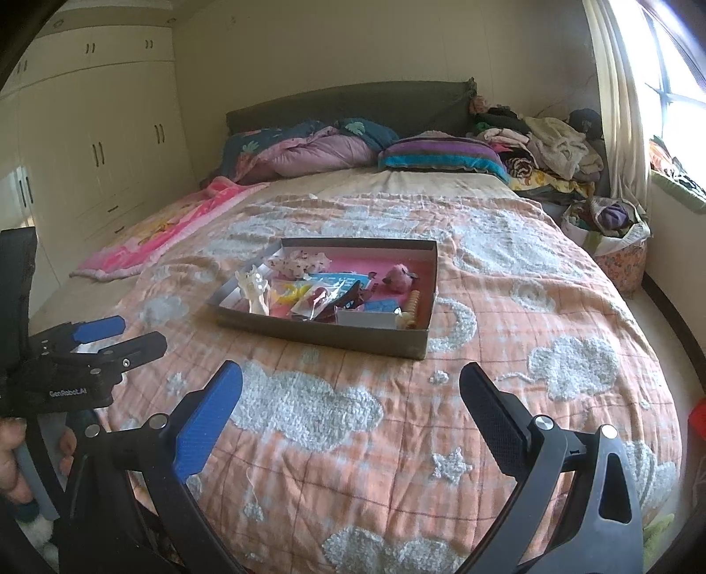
**Question:** Check if point (486, 485) is closer to camera than point (581, 238). Write 1 for yes and 0 for no.
**Answer:** 1

**Question:** Quick check: how far is point (474, 99) from point (270, 230)? In centimeters, please. Tell me briefly.
**Answer:** The distance of point (474, 99) from point (270, 230) is about 191.3 cm.

**Question:** Is point (526, 470) farther from the camera than point (376, 217)? Write 1 for yes and 0 for no.
**Answer:** 0

**Question:** Between point (270, 230) and point (474, 99), which is further from where the shot was taken? Use a full sentence.
**Answer:** Of point (474, 99) and point (270, 230), the more distant from the viewpoint is point (474, 99).

**Question:** Find the depth of point (210, 208). In centimeters, please. Tell me briefly.
**Answer:** The camera's distance to point (210, 208) comes out to 97.3 cm.

